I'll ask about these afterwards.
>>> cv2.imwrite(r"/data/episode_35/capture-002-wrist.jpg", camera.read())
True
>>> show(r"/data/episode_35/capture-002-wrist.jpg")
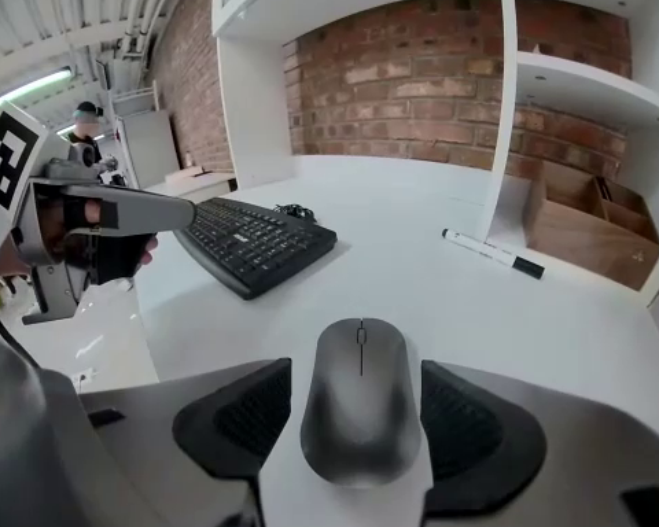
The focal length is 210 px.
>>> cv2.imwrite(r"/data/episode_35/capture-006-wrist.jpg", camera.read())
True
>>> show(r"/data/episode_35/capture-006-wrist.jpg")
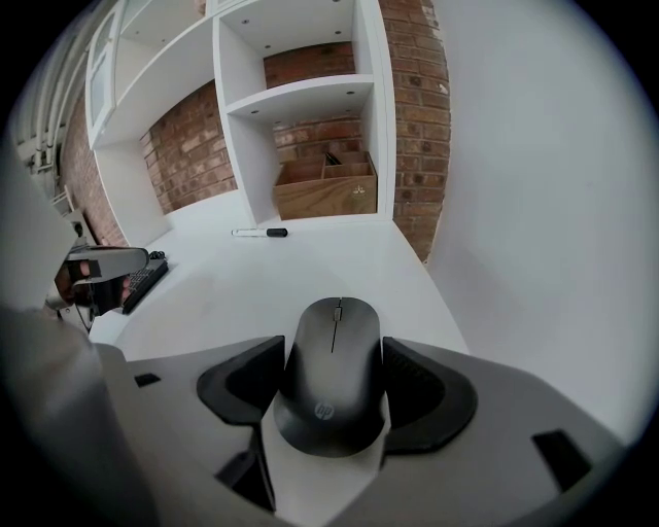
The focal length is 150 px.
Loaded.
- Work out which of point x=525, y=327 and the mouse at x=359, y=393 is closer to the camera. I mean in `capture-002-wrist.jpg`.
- The mouse at x=359, y=393
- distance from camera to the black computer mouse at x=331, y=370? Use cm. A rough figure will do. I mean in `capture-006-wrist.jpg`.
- Around 7cm
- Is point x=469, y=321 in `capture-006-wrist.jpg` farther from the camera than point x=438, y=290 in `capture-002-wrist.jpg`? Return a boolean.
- True
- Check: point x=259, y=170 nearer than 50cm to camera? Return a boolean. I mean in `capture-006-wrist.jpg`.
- True
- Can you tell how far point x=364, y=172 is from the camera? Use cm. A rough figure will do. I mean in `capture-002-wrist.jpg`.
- Around 58cm
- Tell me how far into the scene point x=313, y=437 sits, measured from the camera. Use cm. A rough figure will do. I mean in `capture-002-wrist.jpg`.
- Around 9cm
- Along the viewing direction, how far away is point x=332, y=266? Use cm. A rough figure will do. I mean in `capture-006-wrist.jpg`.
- Around 19cm
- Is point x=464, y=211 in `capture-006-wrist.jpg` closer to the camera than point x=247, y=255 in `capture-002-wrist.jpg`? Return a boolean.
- False
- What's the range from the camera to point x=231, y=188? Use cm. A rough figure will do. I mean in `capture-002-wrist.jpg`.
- Around 117cm
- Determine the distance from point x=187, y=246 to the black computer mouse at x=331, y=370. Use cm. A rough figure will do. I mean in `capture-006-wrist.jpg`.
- Around 47cm
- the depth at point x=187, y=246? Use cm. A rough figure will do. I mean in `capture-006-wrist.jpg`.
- Around 32cm
